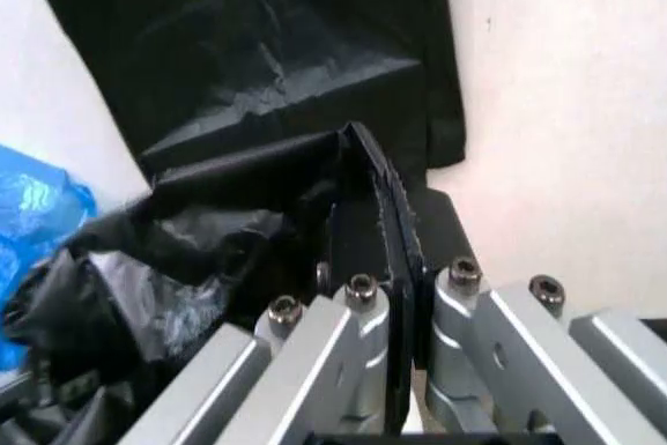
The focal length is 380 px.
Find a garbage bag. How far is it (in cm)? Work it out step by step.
Pixel: (232, 27)
Endpoints: (73, 42), (452, 42)
Size in pixels = 452 - 73 = 379 px
Physical size ≈ 36.8 cm
Depth = focal length · physical size / size in pixels = 380 · 36.8 / 379 = 36.9 cm
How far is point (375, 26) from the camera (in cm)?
37.5
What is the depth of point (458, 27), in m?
0.397
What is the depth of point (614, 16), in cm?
36.5
